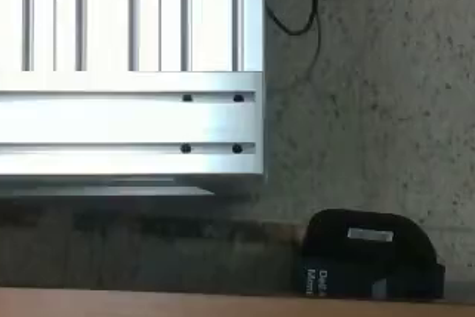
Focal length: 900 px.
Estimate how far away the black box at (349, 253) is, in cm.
87.4
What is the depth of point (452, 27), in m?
1.31
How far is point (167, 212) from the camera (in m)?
1.28
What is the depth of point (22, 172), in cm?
51.1
